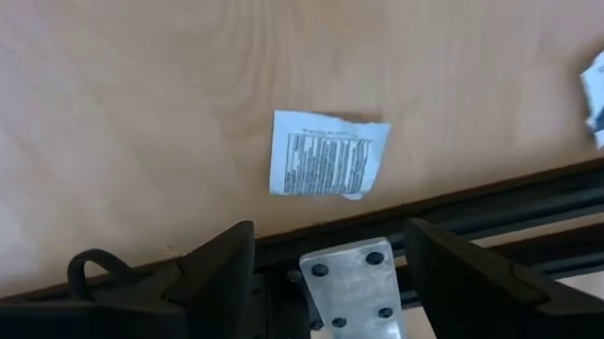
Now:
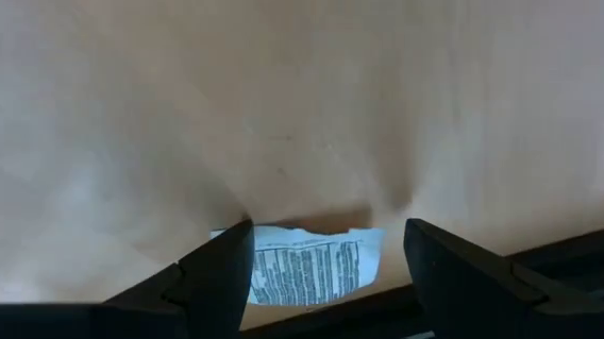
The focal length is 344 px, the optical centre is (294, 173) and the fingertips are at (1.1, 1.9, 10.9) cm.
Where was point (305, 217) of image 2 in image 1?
[340, 110]
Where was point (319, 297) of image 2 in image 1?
[333, 185]
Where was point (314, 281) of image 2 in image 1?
[333, 168]
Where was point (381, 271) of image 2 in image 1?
[378, 181]
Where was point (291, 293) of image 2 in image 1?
[314, 180]
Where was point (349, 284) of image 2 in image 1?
[355, 180]
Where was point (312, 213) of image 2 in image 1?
[344, 109]
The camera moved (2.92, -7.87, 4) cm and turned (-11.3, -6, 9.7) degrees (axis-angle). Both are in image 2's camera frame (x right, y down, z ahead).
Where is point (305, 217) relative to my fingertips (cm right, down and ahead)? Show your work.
In image 1: (340, 110)
Lens distortion: small
Corrected for the turn = (340, 110) rotated by (11.3, 6, -9.7) degrees = (363, 24)
Parallax in y = 24 - 217 = -193 px
Pixels from centre = 24 - 173 = -149 px
Depth = (focal length · move down - pixels from centre · move ahead) / parallax = (344 · (-7.87) - (-149) · 4) / (-193) = (-2707.28 - (-596)) / (-193) = -2111.28 / (-193) = 10.9 cm
Right of the camera = (x - centre x) · depth / focal length = (305 - 294) · 10.9 / 344 = 0.3 cm
Down from the camera = (y - centre y) · depth / focal length = (217 - 173) · 10.9 / 344 = 1.4 cm
Offset = (right, down, depth) - fingertips = (0.3, 1.4, 10.9) - (1.1, 1.9, 10.9) = (-0.8, -0.5, 0.0) cm
If I closed now, would that point be between the fingertips? yes
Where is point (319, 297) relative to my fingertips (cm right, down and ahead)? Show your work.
In image 1: (333, 185)
Lens distortion: small
Corrected for the turn = (333, 185) rotated by (11.3, 6, -9.7) degrees = (367, 106)
Parallax in y = 106 - 297 = -191 px
Pixels from centre = 106 - 173 = -67 px
Depth = (focal length · move down - pixels from centre · move ahead) / parallax = (344 · (-7.87) - (-67) · 4) / (-191) = (-2707.28 - (-268)) / (-191) = -2439.28 / (-191) = 12.8 cm
Right of the camera = (x - centre x) · depth / focal length = (319 - 294) · 12.8 / 344 = 0.9 cm
Down from the camera = (y - centre y) · depth / focal length = (297 - 173) · 12.8 / 344 = 4.6 cm
Offset = (right, down, depth) - fingertips = (0.9, 4.6, 12.8) - (1.1, 1.9, 10.9) = (-0.2, 2.7, 1.9) cm
If I closed now, would that point be between the fingertips? no
